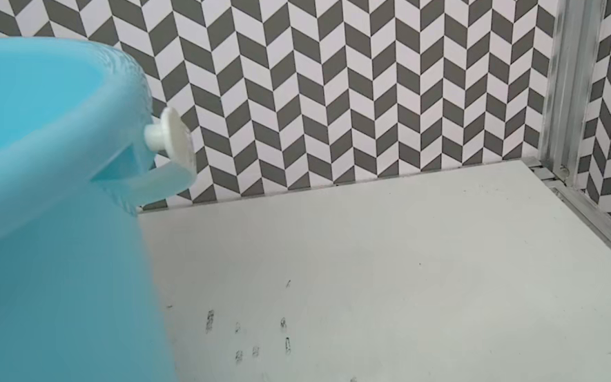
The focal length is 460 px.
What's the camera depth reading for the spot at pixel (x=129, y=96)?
I'd say 14.1 cm.
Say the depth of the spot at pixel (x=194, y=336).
32.6 cm.
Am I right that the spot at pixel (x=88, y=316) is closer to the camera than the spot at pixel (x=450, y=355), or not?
Yes.
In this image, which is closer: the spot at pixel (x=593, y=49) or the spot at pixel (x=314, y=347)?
Looks like the spot at pixel (x=314, y=347).
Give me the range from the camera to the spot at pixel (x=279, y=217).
Maybe 43.9 cm.
